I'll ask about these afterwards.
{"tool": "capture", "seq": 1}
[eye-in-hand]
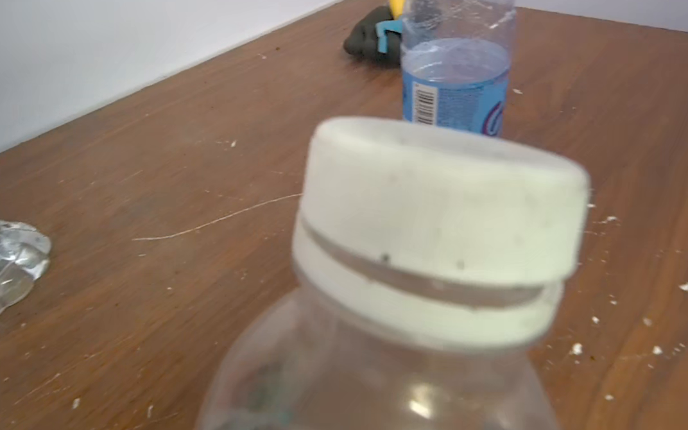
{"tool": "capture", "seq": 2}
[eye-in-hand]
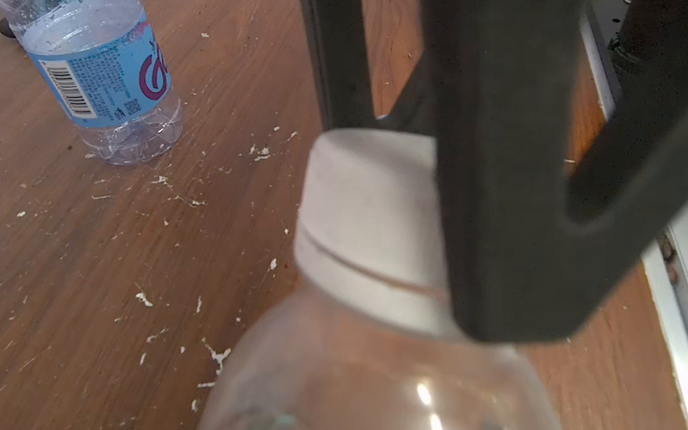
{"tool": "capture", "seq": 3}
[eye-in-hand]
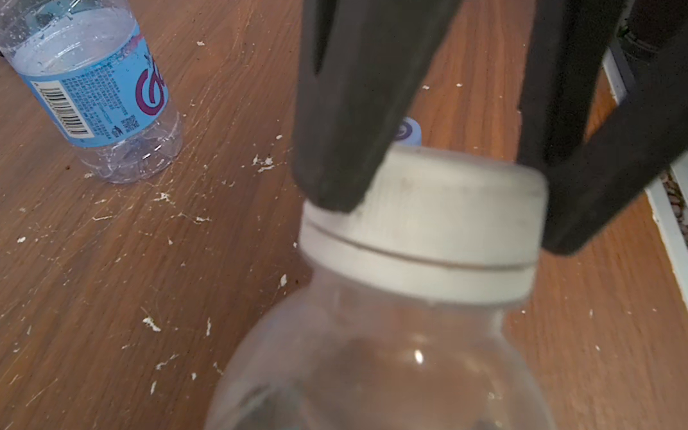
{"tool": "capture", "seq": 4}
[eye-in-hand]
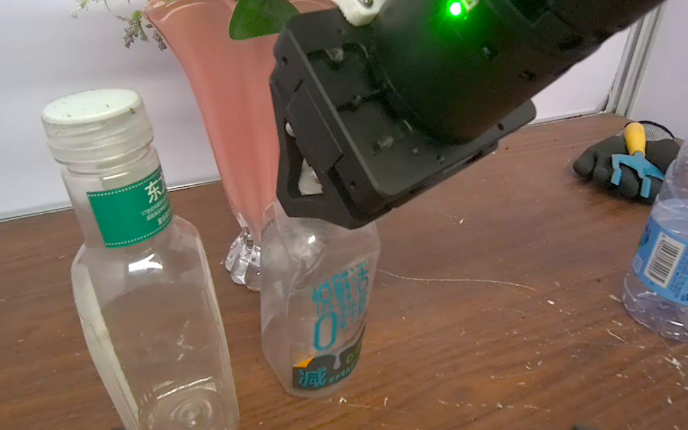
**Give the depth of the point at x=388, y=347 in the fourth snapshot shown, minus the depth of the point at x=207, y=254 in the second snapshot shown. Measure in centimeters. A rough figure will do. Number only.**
9

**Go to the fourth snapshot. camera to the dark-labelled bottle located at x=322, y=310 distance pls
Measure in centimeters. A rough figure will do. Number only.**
27

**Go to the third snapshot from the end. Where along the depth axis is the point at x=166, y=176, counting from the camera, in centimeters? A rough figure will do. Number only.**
29

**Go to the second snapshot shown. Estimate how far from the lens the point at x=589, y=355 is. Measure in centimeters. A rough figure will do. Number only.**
20

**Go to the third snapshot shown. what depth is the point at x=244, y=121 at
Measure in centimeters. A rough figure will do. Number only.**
33

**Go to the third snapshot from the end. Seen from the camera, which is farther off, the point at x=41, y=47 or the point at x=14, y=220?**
point at x=14, y=220

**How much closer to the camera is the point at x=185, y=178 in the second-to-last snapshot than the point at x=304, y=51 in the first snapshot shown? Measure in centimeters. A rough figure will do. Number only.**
26

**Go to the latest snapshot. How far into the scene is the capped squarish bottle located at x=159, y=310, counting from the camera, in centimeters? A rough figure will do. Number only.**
21

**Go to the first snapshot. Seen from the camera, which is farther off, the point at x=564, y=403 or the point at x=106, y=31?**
point at x=106, y=31

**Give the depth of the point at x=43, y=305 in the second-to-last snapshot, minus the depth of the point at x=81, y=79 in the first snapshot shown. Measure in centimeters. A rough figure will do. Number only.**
-24

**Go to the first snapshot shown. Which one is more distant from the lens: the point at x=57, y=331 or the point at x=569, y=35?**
point at x=569, y=35

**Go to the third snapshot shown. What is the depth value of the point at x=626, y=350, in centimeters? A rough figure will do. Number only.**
20

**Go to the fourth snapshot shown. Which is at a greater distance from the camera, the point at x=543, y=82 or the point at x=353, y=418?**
point at x=353, y=418

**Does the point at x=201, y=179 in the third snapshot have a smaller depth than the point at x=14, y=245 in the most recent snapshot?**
yes

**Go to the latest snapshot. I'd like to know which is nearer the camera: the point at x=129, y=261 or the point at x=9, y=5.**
point at x=129, y=261

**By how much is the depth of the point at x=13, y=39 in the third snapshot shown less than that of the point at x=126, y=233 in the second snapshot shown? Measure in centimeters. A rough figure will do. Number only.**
5

